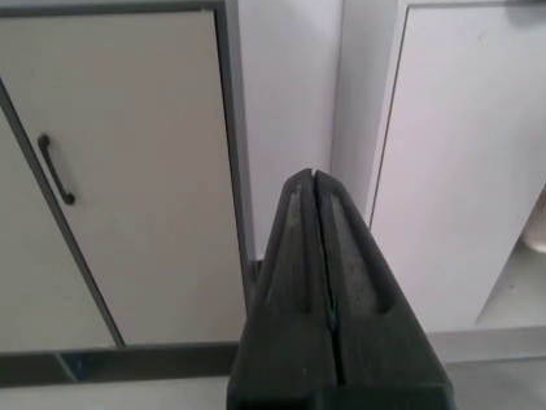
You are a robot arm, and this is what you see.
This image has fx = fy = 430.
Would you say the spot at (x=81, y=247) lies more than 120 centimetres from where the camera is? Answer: nope
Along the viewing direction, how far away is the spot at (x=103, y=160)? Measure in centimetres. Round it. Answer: Depth: 51 centimetres.
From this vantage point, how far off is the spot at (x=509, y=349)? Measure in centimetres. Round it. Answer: Its depth is about 91 centimetres.
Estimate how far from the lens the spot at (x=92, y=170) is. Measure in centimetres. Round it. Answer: About 52 centimetres.
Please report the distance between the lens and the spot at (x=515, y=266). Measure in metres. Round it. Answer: Depth: 0.89 metres.
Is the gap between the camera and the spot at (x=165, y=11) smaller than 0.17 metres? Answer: nope
